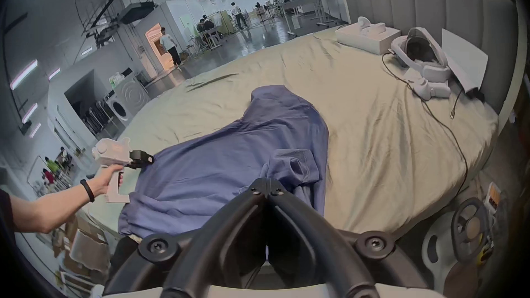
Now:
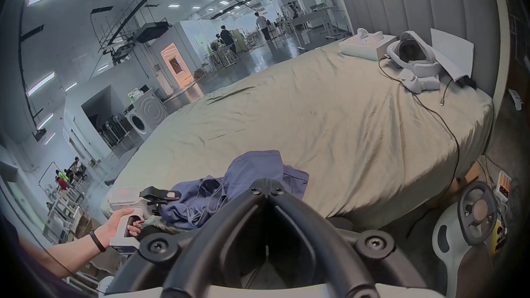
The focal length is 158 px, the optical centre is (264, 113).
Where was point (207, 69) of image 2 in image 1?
[192, 50]
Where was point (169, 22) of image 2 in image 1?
[155, 2]
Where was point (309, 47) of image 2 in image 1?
[299, 33]
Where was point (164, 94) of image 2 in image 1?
[148, 77]
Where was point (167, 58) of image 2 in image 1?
[152, 40]
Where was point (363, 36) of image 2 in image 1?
[364, 26]
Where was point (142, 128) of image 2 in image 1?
[124, 114]
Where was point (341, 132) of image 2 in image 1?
[340, 142]
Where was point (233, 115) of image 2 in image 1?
[212, 107]
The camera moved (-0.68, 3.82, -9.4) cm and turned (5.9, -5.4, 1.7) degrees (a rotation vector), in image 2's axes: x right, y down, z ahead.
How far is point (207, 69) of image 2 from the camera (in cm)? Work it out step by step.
Same point in image 1: (192, 50)
Lens distortion: too large to triangulate
Depth by eye ≈ 654.8 cm
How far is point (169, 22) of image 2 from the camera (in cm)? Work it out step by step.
Same point in image 1: (155, 2)
Lens distortion: too large to triangulate
Depth by eye ≈ 580.9 cm
